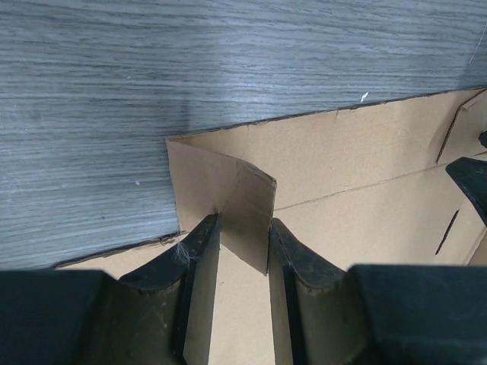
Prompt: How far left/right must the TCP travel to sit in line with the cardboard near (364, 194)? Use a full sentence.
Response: The lateral offset of the cardboard near (364, 194) from the gripper fingertips is 8.9 cm to the right.

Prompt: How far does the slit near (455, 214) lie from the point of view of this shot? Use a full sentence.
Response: The depth of the slit near (455, 214) is 28.7 cm.

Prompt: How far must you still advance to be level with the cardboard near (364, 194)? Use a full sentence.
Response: The along-axis distance from the fingertips to the cardboard near (364, 194) works out to 4.9 cm.

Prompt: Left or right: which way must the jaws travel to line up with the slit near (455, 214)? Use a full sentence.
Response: With respect to the fingers, the slit near (455, 214) is located on the right.

